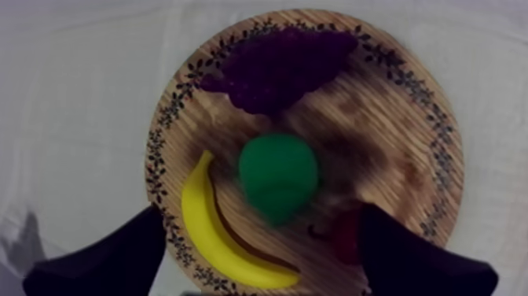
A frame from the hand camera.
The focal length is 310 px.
Question: Judging by the image, how wide do you think the pear is in cm? No need to be exact.
Answer: 6cm.

Question: What's the depth of the pear in this frame in cm? No need to be exact.
Answer: 22cm.

